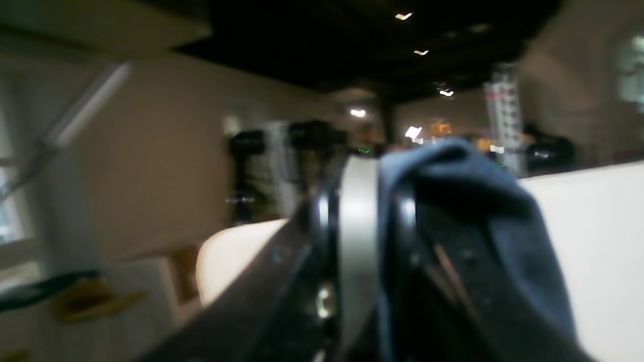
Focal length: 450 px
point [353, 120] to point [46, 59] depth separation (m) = 1.66
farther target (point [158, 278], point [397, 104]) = point [397, 104]
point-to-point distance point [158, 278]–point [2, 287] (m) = 0.78
